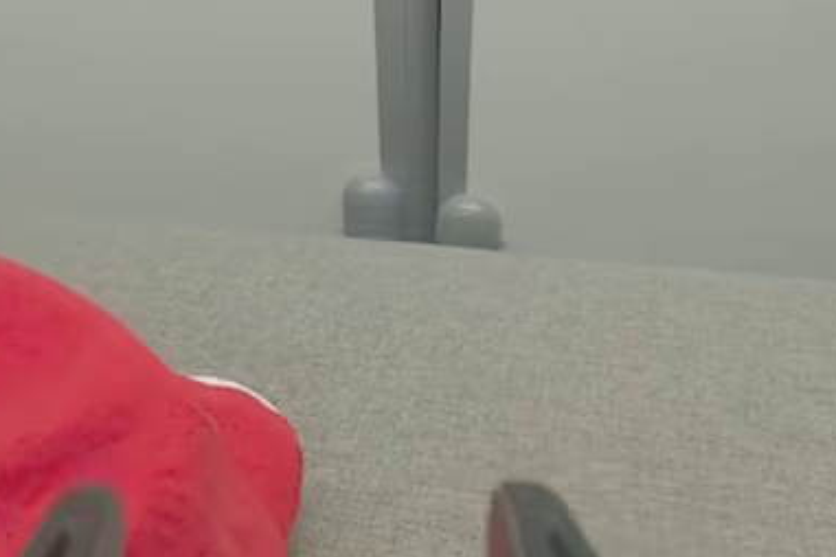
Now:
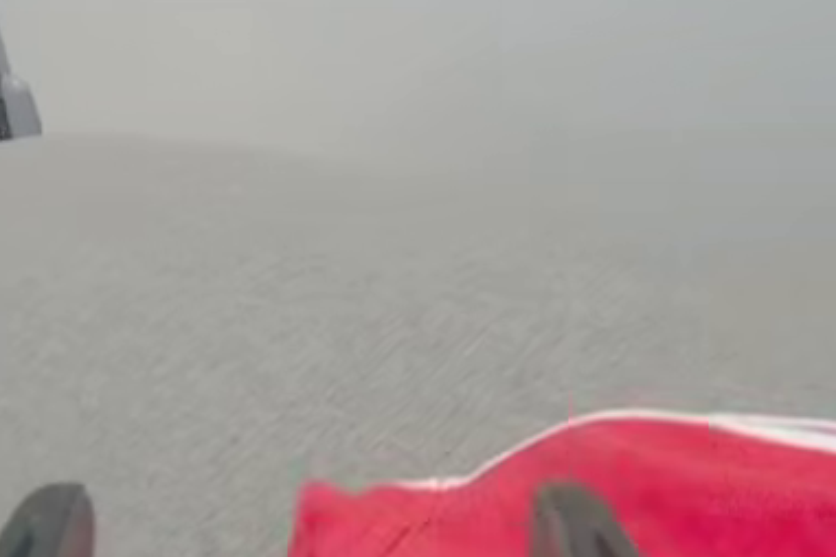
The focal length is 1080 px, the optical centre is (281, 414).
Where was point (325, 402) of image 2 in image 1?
out of view
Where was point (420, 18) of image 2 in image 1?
out of view
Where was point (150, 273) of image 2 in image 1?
out of view
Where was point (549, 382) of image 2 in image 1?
out of view
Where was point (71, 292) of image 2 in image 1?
out of view
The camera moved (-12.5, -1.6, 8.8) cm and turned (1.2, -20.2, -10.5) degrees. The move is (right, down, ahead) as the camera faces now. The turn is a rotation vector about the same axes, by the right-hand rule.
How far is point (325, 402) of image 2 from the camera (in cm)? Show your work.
Match in image 1: out of view, so can't triangulate
Depth ≈ 30.0 cm
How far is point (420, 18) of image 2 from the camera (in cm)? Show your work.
Match in image 1: out of view, so can't triangulate
Depth ≈ 78.9 cm
